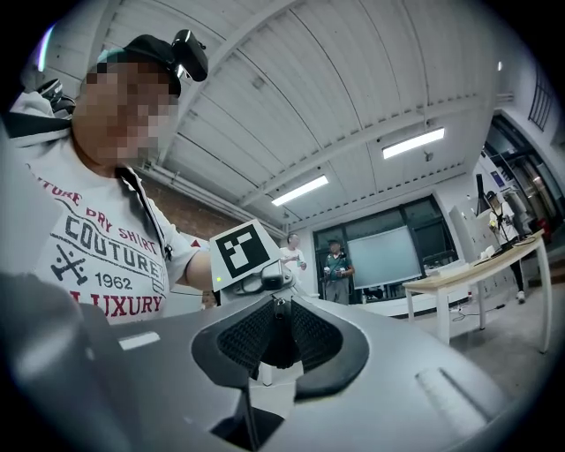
shallower of the spot at pixel <386, 126> and the spot at pixel <238, 177> ... the spot at pixel <386, 126>
distance camera to the spot at pixel <220, 159> ... 2.13 m
the spot at pixel <199, 201> camera distance ... 2.73 m
camera proximity the spot at pixel <222, 212> vs the spot at pixel <212, 178> ... the spot at pixel <212, 178>
sensor-to-spot at pixel <339, 192> distance ... 2.91 m
estimated 3D distance, the spot at pixel <386, 126> to the spot at pixel <222, 212> ... 3.47 m
